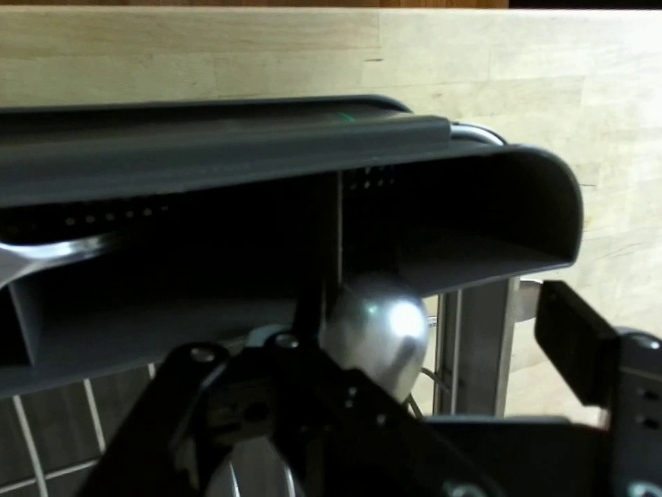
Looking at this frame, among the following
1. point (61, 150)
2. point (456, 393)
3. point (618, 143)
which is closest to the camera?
point (61, 150)

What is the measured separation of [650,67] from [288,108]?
33.4cm

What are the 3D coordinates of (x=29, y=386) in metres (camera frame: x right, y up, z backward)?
(-0.081, -0.037, -0.138)

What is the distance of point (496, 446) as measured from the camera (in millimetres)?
88

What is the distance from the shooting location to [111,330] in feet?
0.520

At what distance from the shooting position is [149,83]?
26.0cm

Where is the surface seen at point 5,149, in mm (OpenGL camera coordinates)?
(-96, 29, -151)

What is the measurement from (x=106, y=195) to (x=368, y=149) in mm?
90

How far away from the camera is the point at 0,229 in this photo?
128mm

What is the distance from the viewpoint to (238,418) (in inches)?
4.50

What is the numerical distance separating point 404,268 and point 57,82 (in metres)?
0.187

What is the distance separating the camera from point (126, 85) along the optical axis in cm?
25.6

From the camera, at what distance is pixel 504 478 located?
0.266 feet

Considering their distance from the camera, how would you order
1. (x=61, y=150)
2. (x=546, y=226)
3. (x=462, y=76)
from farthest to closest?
(x=462, y=76) → (x=546, y=226) → (x=61, y=150)

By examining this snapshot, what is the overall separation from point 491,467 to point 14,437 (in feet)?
0.808

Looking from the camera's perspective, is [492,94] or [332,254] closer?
[332,254]

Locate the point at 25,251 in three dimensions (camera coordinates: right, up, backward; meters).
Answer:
(-0.079, -0.001, -0.132)

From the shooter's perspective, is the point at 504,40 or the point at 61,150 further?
the point at 504,40

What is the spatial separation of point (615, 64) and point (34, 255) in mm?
417

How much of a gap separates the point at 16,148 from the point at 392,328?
128mm

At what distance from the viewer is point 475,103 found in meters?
0.347

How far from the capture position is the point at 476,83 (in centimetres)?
34.1

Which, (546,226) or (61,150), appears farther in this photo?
(546,226)
